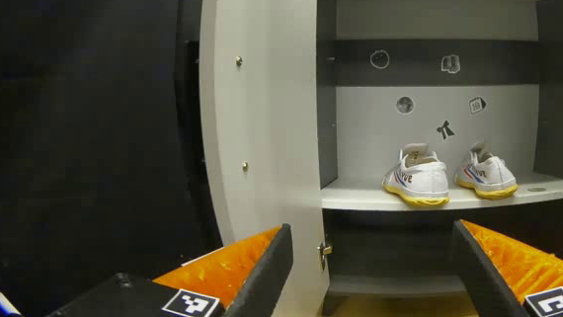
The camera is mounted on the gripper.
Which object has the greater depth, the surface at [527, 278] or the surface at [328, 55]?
the surface at [328, 55]
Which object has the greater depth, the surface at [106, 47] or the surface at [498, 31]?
the surface at [106, 47]
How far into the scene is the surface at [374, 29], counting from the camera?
approx. 60.4 centimeters
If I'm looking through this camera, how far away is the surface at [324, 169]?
approx. 61.7 centimeters
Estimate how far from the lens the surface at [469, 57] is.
approx. 55.0 centimeters
